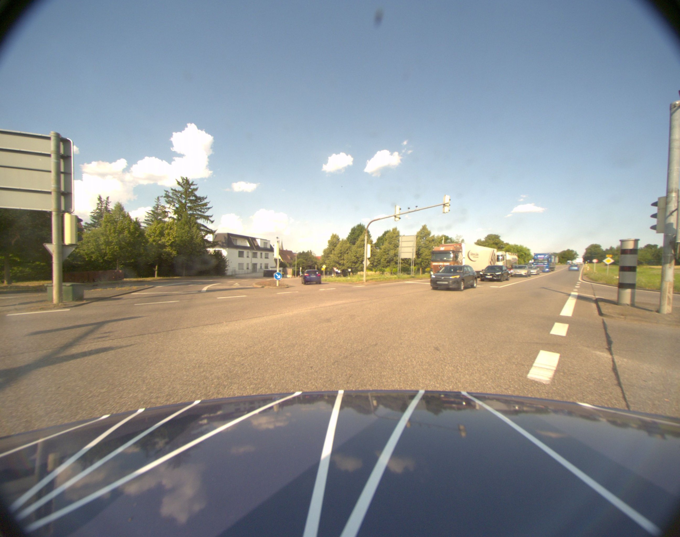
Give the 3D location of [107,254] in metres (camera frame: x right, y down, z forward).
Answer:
(-24.06, -1.66, 24.54)

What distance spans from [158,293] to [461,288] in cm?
1840

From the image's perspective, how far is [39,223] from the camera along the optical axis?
16239mm

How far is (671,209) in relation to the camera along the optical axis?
6.90 m

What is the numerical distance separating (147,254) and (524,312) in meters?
34.6

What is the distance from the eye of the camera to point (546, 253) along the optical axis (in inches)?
1900

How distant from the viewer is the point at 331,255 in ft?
172

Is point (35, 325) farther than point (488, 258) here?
No

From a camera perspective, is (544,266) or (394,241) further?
(544,266)

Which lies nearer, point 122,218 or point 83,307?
point 83,307

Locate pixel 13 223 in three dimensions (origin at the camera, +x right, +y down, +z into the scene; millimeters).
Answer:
(-19117, -2777, 13917)

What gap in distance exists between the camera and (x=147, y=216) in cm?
4643

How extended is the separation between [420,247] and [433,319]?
126 ft

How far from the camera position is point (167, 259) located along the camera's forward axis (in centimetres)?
3361

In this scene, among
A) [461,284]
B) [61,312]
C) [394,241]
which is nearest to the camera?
[61,312]

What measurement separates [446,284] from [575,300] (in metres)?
5.86

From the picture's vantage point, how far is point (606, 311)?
8295 millimetres

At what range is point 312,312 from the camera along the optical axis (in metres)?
8.59

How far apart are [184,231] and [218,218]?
994 centimetres

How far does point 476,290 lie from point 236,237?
55.3 meters

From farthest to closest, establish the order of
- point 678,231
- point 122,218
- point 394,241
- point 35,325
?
point 394,241, point 122,218, point 35,325, point 678,231

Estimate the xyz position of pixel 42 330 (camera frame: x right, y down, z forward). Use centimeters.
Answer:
(-767, 153, 612)

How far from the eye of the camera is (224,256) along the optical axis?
48.6 metres
